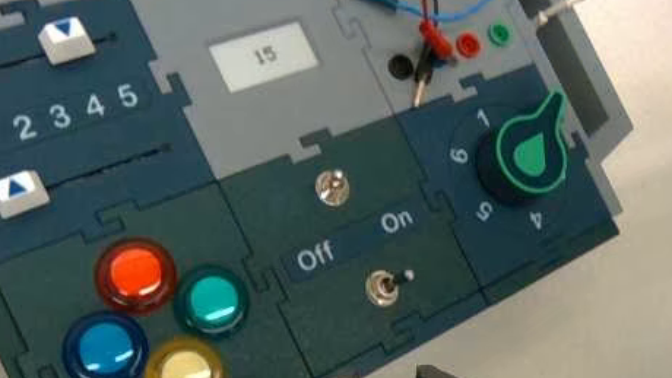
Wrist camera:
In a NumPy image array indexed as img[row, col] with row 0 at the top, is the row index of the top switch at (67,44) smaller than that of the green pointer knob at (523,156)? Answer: yes
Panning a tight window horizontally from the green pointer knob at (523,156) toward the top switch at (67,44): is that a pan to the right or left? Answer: left
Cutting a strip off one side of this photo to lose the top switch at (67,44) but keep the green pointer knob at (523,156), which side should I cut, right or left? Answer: left
